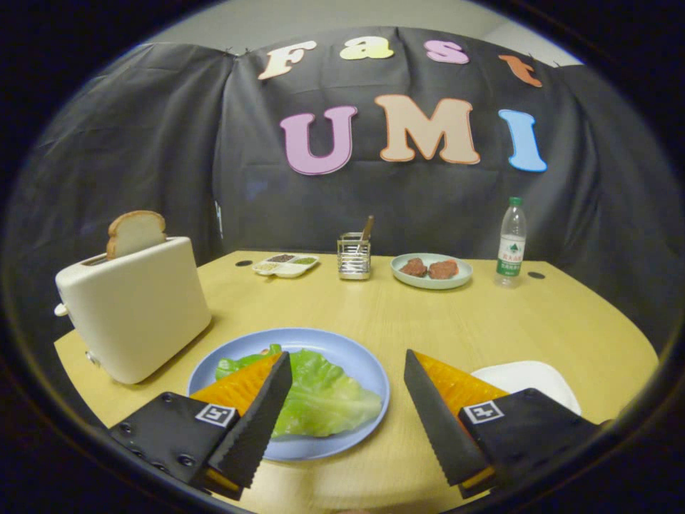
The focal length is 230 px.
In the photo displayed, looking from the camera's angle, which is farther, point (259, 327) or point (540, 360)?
point (259, 327)

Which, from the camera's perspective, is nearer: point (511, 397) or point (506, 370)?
point (511, 397)

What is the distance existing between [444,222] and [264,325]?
69.2cm

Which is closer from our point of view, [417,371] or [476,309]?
[417,371]

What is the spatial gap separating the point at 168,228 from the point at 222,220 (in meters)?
0.28

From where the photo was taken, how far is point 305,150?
0.81 meters

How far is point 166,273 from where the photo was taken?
252mm

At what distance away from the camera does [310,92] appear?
0.74 meters

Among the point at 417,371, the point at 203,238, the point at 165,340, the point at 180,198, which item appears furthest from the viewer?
the point at 203,238

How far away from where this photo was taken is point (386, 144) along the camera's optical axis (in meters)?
0.74

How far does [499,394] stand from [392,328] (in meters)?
0.28

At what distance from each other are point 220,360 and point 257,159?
35.70 inches

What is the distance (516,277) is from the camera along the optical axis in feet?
1.43

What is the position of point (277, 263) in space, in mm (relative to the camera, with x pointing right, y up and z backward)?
(-187, -19, -657)

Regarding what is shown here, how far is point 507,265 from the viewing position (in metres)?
0.43

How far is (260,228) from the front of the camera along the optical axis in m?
0.93

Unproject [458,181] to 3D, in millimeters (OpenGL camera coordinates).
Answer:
(402, 309, -711)

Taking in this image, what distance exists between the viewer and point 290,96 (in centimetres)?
76.1

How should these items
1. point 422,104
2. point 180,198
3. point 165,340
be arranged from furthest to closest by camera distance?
point 180,198, point 422,104, point 165,340

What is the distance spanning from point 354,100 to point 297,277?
78.5 cm

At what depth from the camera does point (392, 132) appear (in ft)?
2.36

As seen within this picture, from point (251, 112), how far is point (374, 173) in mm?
678

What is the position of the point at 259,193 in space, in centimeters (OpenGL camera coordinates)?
(-34.4, 30.3, -89.1)
